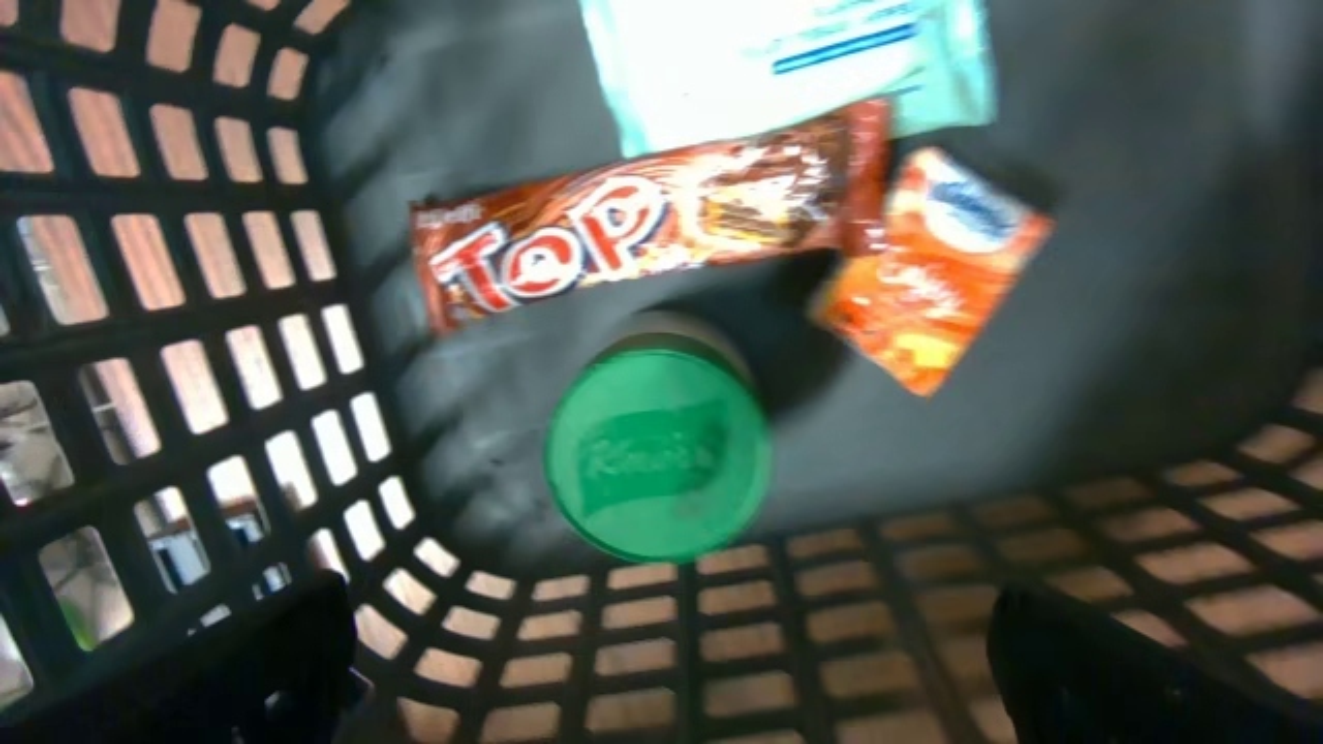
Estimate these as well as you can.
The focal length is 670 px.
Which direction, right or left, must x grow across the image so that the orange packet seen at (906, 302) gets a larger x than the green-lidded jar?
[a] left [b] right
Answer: b
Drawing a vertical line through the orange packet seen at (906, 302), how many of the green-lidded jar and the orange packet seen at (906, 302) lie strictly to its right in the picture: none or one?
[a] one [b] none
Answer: b
